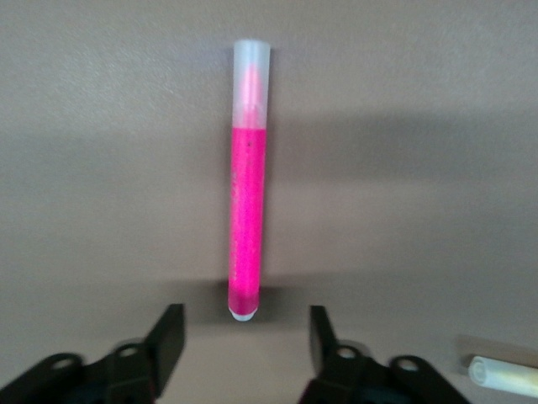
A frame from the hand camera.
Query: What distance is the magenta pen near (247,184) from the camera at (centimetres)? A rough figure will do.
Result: 15
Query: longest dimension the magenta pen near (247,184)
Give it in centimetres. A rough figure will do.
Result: 13
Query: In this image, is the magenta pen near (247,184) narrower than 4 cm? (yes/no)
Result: yes
